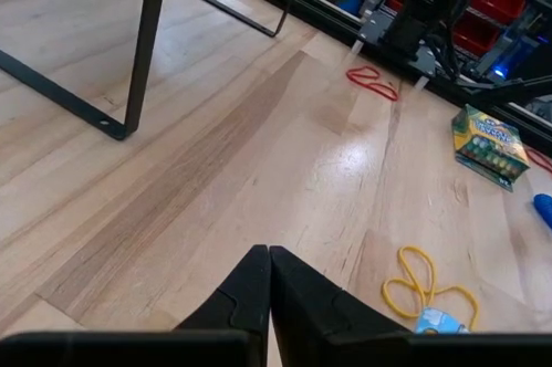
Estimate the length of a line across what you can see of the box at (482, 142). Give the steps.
True size ≈ 9.9 cm
Edge pixels: (451, 124), (527, 168)
Size in the image = sqrt((527 - 451)^2 + (168 - 124)^2) = 88 px
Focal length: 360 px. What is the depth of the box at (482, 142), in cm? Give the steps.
Distance = focal length * true size / size in the image = 360 * 9.9 / 88 = 40.5 cm
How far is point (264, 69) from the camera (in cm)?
38.3
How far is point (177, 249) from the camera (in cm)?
19.4
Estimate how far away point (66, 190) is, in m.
0.20
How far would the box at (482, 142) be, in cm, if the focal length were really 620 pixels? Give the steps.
Distance = focal length * true size / size in the image = 620 * 9.9 / 88 = 69.8 cm
